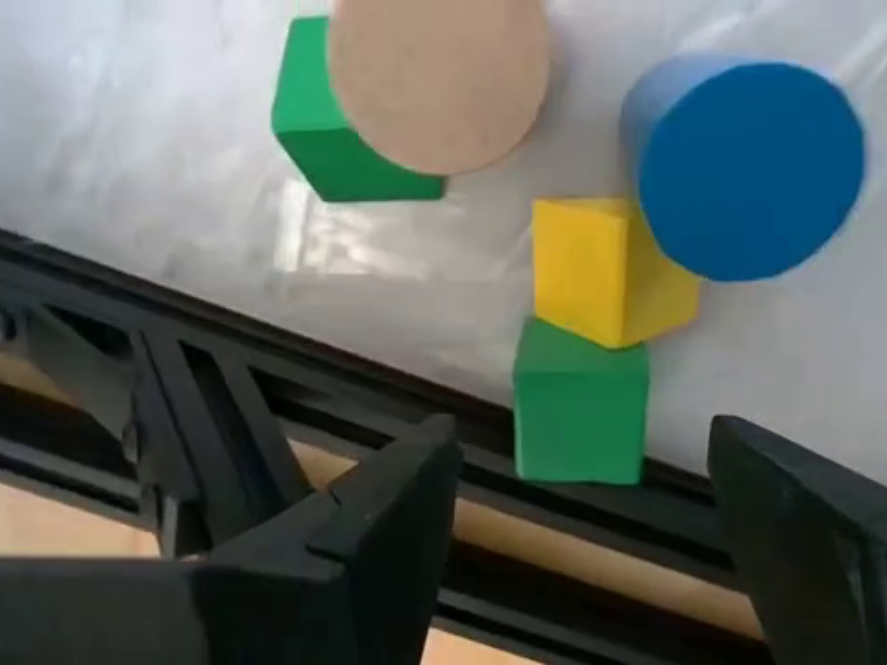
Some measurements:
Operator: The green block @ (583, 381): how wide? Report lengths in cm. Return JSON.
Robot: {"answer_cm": 2.8}
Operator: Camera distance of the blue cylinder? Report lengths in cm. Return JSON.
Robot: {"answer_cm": 7.8}
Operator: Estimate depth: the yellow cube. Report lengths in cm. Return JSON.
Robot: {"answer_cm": 12.8}
